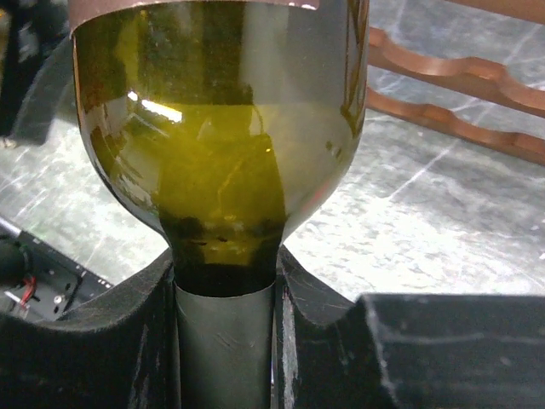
depth to the point at [215, 293] (centimetres) = 10.1
distance from the point at [519, 198] to the point at [26, 306] (centimetres) = 63.2
camera-to-point at [202, 316] distance (centimetres) = 10.1
